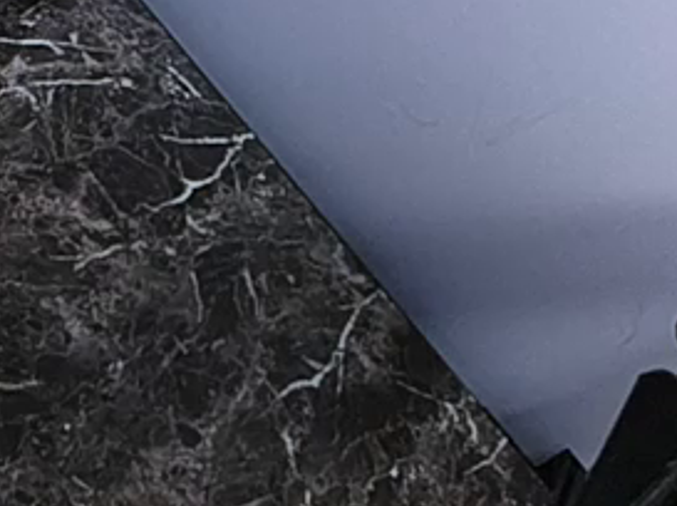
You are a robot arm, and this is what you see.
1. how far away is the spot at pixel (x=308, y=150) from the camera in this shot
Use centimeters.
80.7 cm
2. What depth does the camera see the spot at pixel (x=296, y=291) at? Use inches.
25.1 in
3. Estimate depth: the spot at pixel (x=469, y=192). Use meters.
0.751 m
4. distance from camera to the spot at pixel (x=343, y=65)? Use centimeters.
77.0 cm
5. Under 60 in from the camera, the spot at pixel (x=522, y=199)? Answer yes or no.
Yes
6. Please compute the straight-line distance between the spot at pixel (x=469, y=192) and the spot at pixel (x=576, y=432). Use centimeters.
24.8 cm
